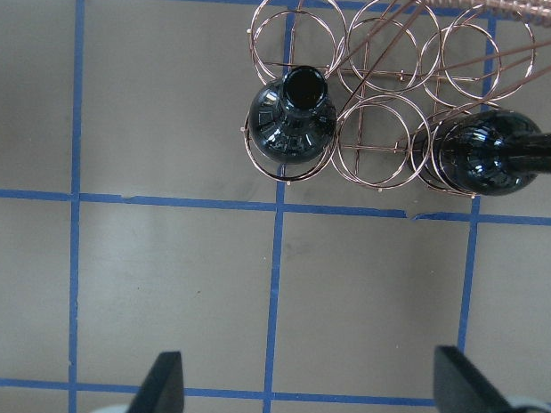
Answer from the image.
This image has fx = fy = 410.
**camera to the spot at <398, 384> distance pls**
I'd estimate 52.0 centimetres.

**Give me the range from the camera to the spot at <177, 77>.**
Its depth is about 48.0 centimetres.

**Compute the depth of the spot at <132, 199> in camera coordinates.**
That's 49.5 centimetres.

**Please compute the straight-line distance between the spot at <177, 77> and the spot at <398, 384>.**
Roughly 46.3 centimetres in a straight line.

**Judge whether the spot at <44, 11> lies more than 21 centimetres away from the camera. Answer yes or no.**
Yes.

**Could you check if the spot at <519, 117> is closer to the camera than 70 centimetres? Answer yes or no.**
Yes.

